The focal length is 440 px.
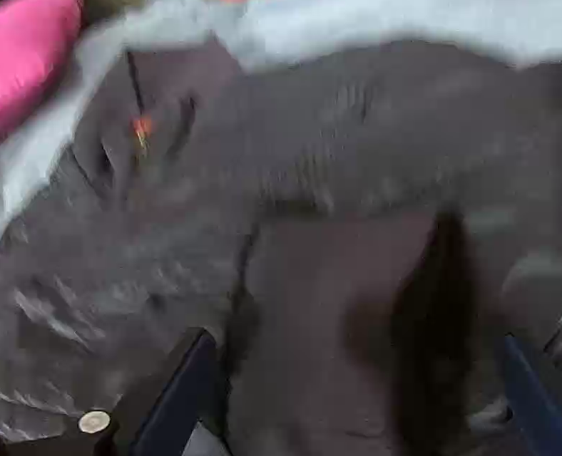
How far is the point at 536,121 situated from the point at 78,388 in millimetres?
270

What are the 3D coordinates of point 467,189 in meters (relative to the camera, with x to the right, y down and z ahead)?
(0.069, -0.014, 0.153)

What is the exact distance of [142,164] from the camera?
0.304 metres

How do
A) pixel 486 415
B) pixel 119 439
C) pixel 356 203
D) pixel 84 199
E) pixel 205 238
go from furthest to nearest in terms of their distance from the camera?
pixel 84 199 > pixel 205 238 > pixel 356 203 > pixel 486 415 > pixel 119 439

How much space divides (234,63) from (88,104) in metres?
0.145

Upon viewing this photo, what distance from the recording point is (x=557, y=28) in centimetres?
21.6

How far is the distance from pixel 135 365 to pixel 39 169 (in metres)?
0.291

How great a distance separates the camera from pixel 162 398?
87 mm

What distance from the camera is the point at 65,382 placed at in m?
0.233

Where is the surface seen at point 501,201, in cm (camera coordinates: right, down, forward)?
(7.7, -0.9, 14.1)

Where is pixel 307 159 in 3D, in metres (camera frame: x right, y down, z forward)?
(0.013, -0.034, 0.216)

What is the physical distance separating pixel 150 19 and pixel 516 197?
388 mm

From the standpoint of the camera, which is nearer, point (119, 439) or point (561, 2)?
point (119, 439)

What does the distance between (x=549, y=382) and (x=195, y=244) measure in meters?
0.184

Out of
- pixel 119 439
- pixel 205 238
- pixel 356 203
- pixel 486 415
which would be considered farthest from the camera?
pixel 205 238

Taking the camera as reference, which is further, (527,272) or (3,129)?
(3,129)

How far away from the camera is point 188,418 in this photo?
0.097 metres

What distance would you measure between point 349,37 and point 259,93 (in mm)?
87

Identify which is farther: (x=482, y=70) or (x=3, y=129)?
(x=3, y=129)

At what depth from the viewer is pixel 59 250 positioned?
0.312 m

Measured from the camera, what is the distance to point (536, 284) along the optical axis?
0.124 m

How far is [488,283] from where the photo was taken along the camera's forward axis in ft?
0.435

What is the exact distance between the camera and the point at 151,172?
291 mm
